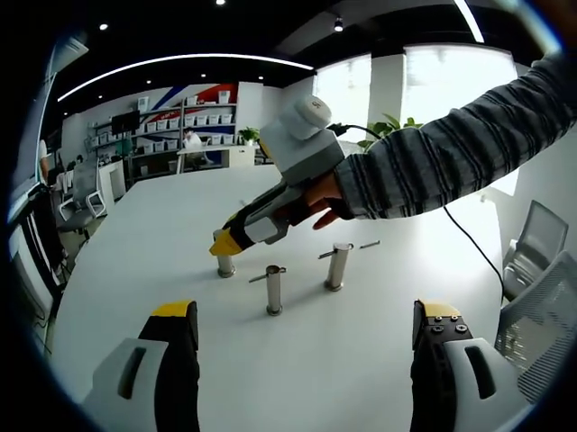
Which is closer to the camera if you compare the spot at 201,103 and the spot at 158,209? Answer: The spot at 158,209
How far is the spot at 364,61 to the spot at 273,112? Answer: 11 ft
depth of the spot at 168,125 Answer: 12 ft
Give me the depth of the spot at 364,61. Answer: 8 ft
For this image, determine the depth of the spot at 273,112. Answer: 17 ft
